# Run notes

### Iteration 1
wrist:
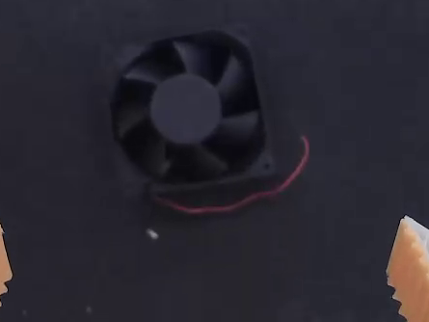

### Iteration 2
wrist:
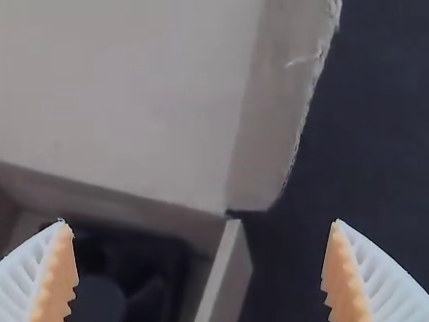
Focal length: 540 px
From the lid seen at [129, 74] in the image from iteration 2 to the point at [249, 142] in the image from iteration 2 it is 72 millimetres.
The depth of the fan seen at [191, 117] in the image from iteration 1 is 314 millimetres.
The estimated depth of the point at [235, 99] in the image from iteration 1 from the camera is 316 millimetres.
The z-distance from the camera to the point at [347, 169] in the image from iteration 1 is 331 millimetres.
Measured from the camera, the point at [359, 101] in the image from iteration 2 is 369 millimetres away.
